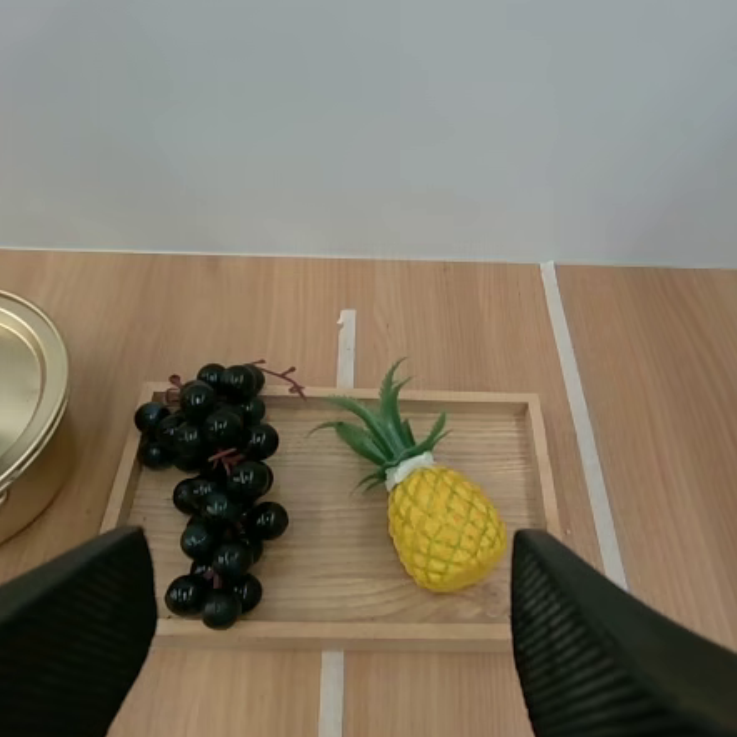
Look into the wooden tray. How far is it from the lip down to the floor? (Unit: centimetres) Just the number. 1.6
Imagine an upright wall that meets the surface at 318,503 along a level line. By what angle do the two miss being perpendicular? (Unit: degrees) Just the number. 0
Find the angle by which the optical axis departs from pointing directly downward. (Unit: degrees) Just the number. 38
